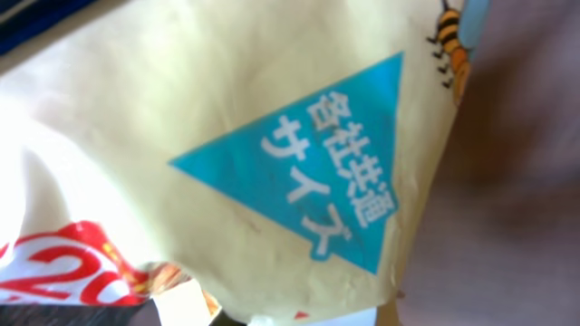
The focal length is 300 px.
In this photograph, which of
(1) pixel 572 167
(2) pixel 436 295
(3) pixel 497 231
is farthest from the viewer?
(2) pixel 436 295

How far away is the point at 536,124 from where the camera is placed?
0.159 meters

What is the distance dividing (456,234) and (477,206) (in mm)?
24

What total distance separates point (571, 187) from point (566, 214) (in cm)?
1.4

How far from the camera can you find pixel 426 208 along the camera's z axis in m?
0.206

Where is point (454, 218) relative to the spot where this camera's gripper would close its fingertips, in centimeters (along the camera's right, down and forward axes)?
(11.1, 0.3, 9.9)

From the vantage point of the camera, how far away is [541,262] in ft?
0.538

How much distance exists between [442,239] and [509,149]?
71mm

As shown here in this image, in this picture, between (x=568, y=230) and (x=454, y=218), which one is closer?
(x=568, y=230)

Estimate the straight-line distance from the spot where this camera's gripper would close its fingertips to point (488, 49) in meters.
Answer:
0.173

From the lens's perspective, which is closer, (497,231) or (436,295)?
(497,231)

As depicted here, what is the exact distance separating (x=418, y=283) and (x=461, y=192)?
0.076m

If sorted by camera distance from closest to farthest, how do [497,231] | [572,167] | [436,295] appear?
[572,167] < [497,231] < [436,295]

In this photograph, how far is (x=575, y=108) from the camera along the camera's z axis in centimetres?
14.8

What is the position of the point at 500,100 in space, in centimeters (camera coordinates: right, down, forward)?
(12.4, -3.6, 17.0)

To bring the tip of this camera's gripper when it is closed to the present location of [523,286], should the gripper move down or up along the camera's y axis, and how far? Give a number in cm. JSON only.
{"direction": "down", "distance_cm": 3.8}

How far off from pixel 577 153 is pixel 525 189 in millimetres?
29

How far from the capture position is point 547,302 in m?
0.164

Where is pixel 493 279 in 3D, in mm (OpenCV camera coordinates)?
(128, 73, 181)

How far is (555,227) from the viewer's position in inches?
6.23

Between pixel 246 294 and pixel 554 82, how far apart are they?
0.611ft

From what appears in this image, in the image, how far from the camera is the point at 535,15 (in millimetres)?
156

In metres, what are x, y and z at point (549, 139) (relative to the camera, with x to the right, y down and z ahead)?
(0.141, -0.012, 0.157)

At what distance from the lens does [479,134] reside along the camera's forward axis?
0.179m

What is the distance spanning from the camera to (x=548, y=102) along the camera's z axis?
0.510 feet
